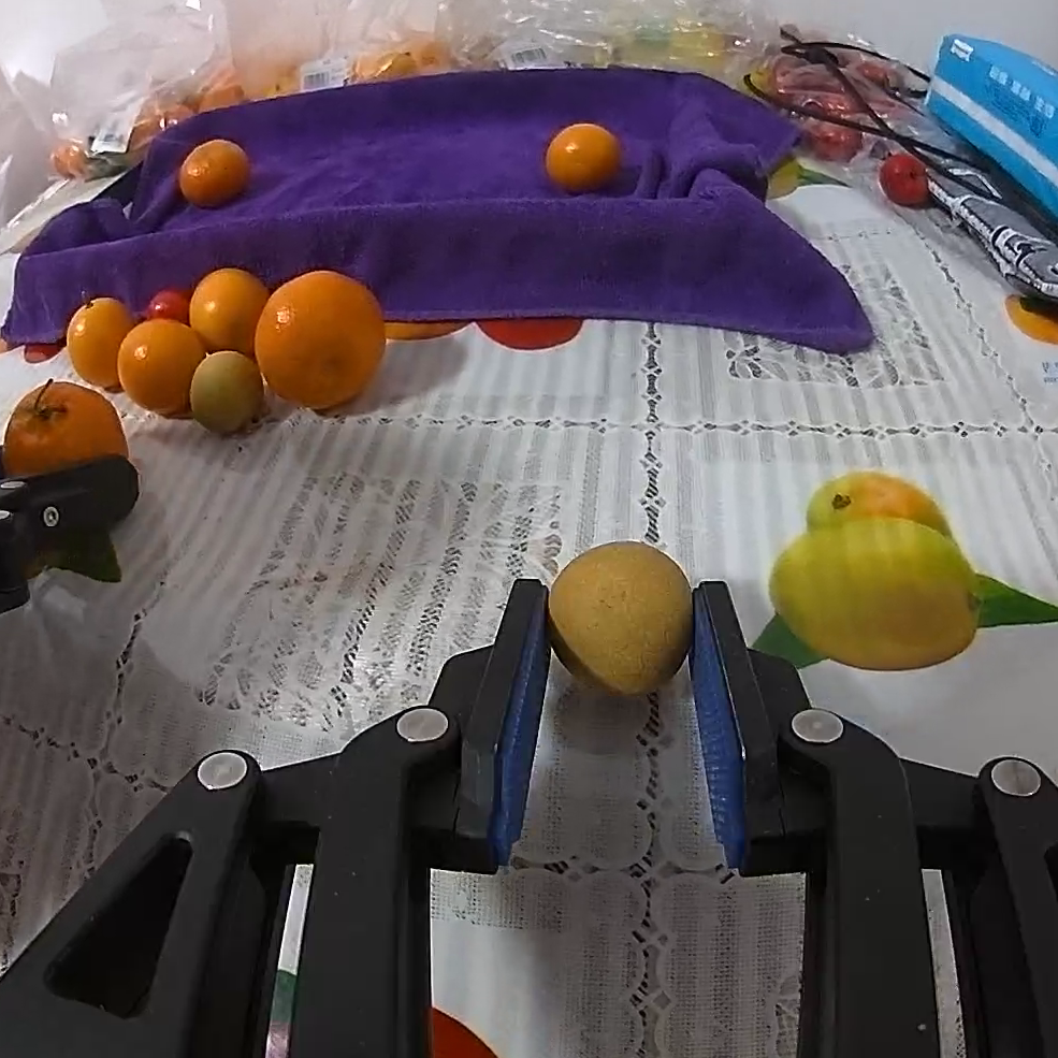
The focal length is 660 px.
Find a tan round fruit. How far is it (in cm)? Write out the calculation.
Pixel: (621, 600)
Endpoints: (620, 542), (620, 693)
Size in the image = 693 − 542 = 151 px
Actual size ≈ 2.6 cm
Depth = focal length × actual size ÷ size in the image = 660 × 2.6 ÷ 151 = 11.4 cm
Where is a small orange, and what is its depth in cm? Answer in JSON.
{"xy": [323, 329], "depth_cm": 17.2}
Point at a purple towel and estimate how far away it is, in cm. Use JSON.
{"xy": [436, 203], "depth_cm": 20.7}
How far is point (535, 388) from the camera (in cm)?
19.9
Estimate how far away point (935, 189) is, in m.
0.30
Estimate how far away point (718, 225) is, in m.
0.20
